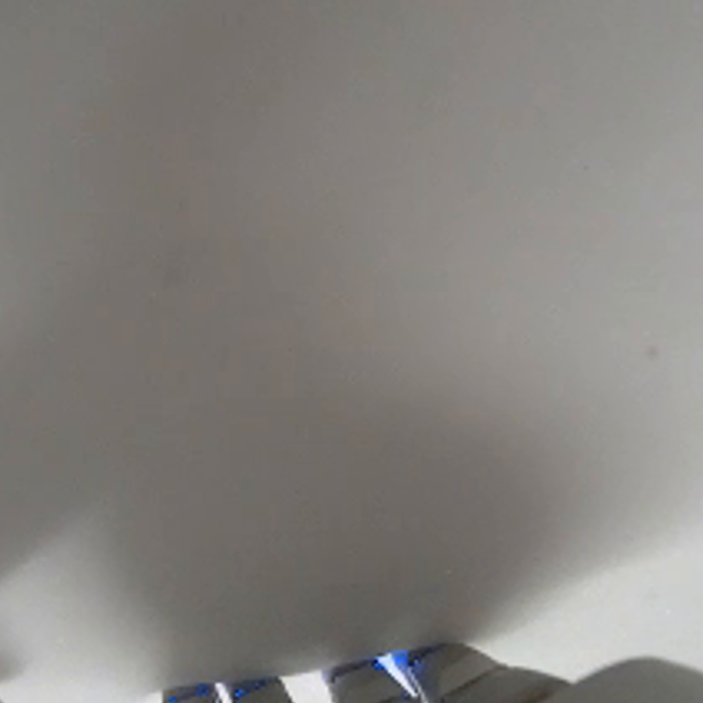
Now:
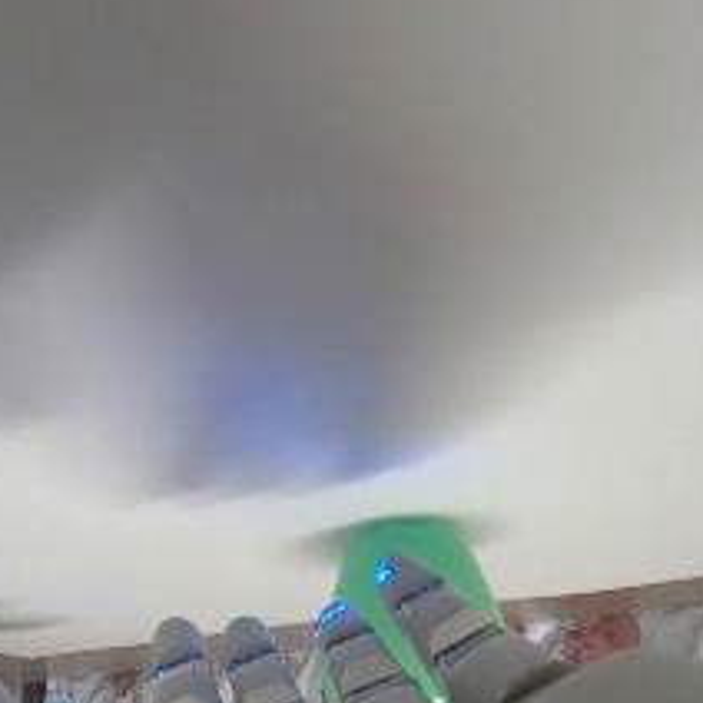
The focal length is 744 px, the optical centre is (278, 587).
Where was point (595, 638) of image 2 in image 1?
out of view
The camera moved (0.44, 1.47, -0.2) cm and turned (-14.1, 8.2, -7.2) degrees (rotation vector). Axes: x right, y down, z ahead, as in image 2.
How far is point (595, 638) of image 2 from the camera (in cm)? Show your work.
Match in image 1: out of view, so can't triangulate
Depth ≈ 61.7 cm
